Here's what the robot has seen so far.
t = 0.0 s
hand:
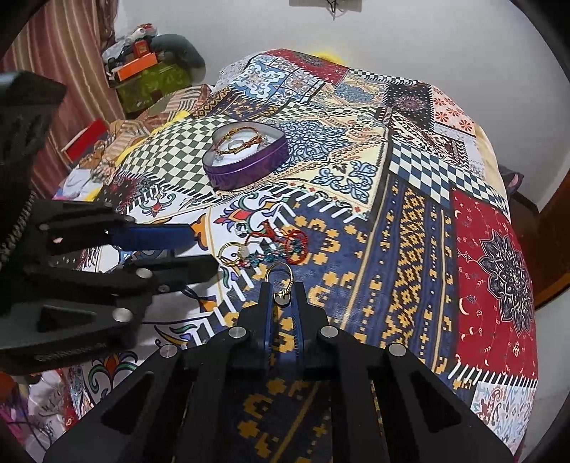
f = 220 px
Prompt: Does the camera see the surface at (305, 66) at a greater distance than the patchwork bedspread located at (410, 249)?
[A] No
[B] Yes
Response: B

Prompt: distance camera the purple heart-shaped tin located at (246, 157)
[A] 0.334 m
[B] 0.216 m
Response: B

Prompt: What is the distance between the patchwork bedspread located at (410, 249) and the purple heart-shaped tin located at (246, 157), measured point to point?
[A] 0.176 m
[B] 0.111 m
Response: A

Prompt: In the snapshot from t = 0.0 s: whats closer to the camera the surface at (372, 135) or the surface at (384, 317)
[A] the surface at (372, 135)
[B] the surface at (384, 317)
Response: B

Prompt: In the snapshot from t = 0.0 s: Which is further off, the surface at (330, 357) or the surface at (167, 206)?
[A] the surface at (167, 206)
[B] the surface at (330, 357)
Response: A

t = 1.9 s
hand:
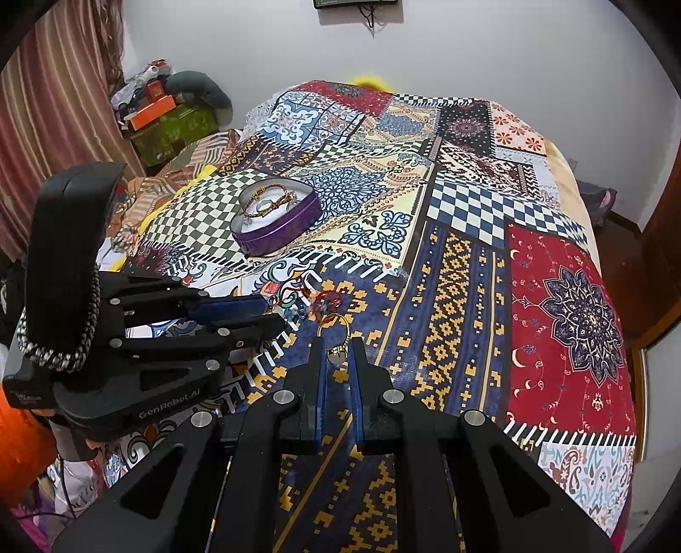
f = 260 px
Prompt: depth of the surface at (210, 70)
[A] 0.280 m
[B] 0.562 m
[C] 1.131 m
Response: C

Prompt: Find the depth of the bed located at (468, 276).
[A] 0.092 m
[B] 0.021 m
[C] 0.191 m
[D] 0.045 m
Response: C

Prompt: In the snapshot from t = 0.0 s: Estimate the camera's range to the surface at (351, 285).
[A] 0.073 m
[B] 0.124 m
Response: B

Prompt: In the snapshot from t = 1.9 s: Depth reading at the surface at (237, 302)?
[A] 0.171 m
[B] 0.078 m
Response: A

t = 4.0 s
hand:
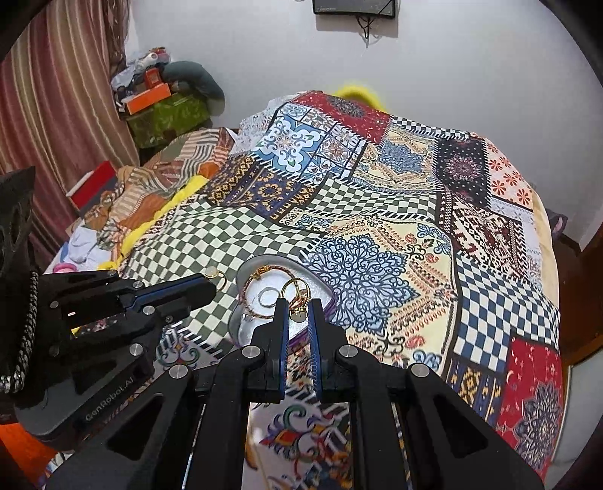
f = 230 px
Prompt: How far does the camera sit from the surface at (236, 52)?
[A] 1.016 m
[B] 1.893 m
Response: A

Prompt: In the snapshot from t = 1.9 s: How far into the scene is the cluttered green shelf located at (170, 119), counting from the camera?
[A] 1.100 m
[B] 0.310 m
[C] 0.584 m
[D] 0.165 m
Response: A

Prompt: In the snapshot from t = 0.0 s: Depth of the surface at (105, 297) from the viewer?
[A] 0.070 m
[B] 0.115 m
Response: A

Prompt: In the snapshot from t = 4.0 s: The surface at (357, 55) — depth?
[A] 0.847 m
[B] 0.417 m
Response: A

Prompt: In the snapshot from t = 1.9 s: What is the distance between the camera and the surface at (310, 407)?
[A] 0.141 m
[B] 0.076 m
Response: B

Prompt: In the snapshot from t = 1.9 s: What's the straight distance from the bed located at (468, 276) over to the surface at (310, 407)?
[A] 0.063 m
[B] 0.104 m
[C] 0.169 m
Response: C

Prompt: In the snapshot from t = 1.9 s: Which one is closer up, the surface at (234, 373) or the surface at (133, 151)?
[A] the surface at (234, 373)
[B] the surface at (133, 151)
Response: A

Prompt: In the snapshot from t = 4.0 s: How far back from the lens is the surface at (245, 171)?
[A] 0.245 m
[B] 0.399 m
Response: B

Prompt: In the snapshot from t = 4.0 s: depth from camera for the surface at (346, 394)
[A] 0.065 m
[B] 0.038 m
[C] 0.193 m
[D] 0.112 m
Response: A

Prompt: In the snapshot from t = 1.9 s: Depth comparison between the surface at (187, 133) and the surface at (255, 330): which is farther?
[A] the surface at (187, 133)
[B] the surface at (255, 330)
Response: A

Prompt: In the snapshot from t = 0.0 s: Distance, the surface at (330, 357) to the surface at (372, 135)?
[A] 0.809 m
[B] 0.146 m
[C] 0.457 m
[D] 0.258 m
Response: D

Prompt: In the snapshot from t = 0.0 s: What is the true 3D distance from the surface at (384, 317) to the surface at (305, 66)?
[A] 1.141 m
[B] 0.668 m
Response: B

